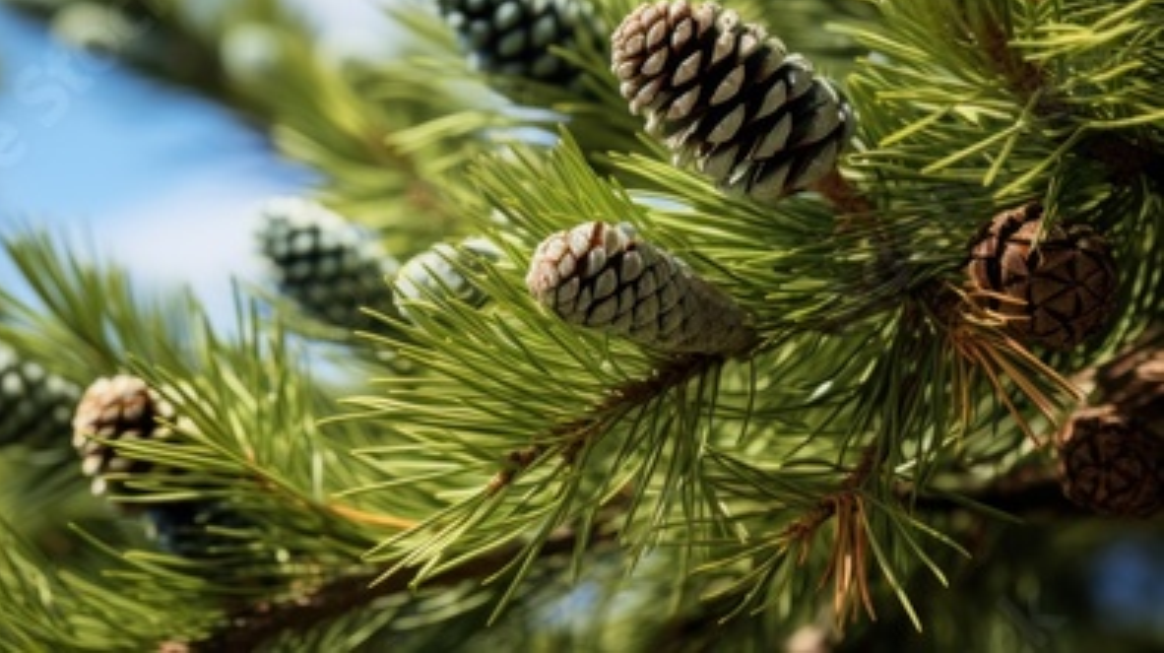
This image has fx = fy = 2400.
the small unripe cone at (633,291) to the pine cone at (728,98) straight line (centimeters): 5
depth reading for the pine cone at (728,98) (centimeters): 52
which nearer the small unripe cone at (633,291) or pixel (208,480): small unripe cone at (633,291)
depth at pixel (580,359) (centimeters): 54
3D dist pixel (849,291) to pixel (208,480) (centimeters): 16
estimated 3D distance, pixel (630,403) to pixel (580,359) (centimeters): 2
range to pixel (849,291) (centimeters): 56
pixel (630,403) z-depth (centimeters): 55
